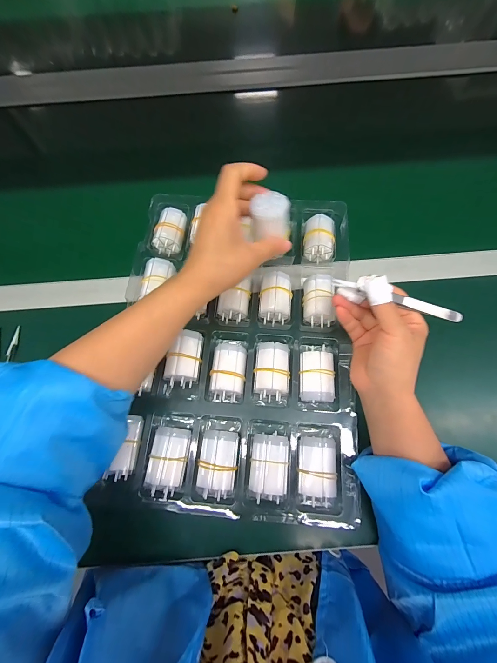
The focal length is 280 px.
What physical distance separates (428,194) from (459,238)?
12.9cm

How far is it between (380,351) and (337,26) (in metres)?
1.81

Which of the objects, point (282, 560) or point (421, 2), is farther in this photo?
point (421, 2)

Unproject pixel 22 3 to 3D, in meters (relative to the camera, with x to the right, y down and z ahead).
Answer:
(-0.664, -0.965, 0.847)

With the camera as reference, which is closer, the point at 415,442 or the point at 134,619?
the point at 134,619

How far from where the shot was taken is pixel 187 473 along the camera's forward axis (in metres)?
0.29

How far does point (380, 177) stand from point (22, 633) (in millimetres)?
913

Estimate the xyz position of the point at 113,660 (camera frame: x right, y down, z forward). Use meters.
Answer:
(-0.078, 0.191, 0.164)

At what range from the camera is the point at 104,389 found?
22.7 centimetres

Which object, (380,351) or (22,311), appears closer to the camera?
(380,351)

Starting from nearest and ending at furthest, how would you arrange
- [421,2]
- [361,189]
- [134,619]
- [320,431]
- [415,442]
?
[134,619]
[415,442]
[320,431]
[361,189]
[421,2]

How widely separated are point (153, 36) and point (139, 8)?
6.7cm

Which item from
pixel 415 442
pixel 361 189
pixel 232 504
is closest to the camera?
pixel 415 442

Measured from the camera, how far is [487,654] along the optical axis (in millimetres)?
200

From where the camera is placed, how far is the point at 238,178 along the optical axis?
26.2 cm

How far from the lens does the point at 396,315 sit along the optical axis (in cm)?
25.9

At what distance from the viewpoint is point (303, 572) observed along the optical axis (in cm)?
28.2

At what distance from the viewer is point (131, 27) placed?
35.02 inches

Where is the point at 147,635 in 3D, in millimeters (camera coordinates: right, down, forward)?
(-69, 208, 193)

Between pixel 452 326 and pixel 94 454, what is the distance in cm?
67.6

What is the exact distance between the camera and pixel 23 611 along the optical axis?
0.17 m

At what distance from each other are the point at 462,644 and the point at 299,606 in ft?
0.40

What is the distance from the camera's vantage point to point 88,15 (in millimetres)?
863
